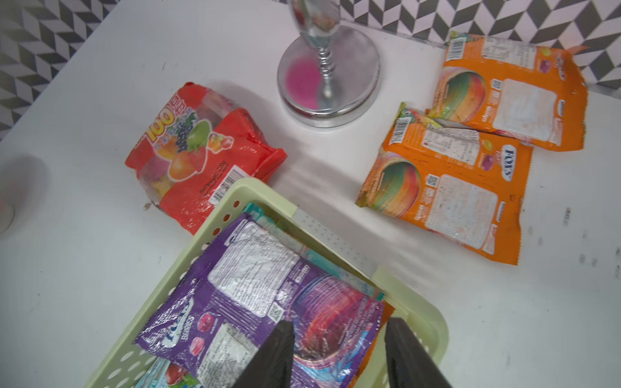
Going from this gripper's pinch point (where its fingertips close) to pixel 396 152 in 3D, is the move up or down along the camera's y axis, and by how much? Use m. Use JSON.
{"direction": "up", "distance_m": 0.103}

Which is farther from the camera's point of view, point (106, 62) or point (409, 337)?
point (106, 62)

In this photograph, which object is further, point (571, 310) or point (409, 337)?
point (571, 310)

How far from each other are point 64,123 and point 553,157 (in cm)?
70.7

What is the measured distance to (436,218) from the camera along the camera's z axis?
23.2cm

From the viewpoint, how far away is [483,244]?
0.735ft

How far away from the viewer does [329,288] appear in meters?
0.181

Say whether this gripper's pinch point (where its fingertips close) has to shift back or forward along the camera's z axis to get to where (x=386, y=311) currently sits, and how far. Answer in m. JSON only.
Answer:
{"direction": "forward", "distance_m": 0.101}

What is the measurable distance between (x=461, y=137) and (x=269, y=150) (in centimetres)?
22.4

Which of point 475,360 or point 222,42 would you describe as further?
point 222,42

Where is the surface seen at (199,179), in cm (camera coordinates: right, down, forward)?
(-14.2, -2.2, 25.6)

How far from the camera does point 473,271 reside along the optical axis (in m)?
0.234

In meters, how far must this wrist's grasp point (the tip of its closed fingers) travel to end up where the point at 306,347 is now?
0.095

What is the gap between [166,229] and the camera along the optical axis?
28.5 cm

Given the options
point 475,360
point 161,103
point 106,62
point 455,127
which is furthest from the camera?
point 106,62

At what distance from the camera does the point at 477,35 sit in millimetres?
272

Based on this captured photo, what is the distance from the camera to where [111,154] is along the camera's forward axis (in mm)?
328

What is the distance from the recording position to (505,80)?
25.4 cm

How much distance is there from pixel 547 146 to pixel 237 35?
1.493 ft

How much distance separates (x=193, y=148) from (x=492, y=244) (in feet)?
1.153

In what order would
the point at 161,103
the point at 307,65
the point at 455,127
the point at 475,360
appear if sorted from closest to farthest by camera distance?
the point at 475,360, the point at 455,127, the point at 307,65, the point at 161,103

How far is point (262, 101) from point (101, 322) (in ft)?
1.104

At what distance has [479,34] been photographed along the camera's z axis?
0.907 ft

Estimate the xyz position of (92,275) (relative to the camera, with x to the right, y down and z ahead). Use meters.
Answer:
(-0.296, 0.092, 0.282)

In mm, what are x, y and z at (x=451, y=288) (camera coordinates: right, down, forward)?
(140, 88, 232)

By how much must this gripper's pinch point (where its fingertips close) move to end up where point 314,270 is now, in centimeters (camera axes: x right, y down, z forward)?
(-1.0, 0.7, 9.4)

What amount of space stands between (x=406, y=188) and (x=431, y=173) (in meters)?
0.032
